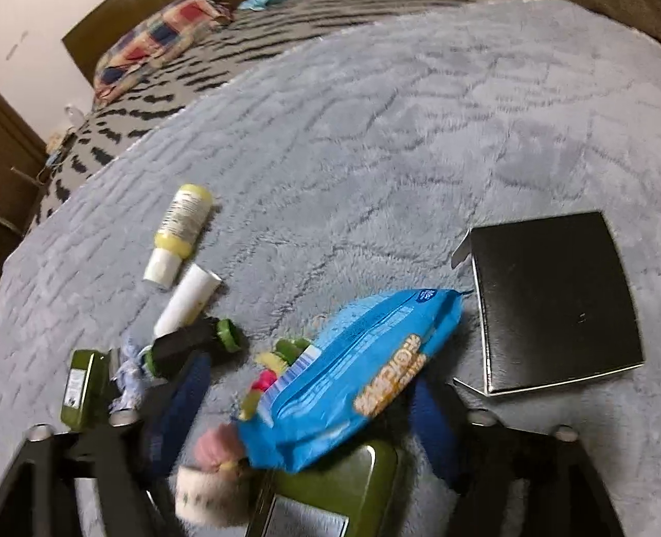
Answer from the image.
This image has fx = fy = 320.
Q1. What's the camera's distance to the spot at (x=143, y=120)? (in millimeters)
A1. Maybe 575 mm.

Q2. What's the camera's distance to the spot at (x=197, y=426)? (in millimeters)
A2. Maybe 148 mm.

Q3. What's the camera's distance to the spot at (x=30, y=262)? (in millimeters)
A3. Maybe 377 mm.

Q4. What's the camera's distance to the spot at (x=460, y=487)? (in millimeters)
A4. Maybe 62 mm.

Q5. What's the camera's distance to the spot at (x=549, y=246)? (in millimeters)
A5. Maybe 109 mm.

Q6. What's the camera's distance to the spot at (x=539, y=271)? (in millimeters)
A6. Maybe 107 mm.

